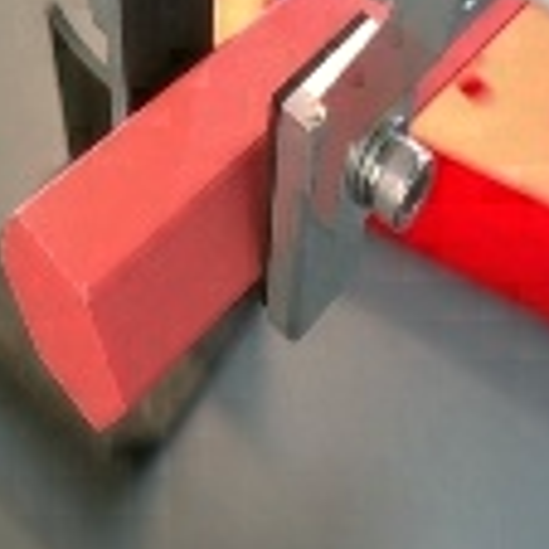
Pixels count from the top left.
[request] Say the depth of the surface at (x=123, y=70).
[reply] about 13.8 cm
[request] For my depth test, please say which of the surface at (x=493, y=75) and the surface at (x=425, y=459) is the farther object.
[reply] the surface at (x=493, y=75)
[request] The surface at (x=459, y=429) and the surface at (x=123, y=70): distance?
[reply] about 23.2 cm
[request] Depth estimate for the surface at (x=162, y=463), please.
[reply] about 31.2 cm
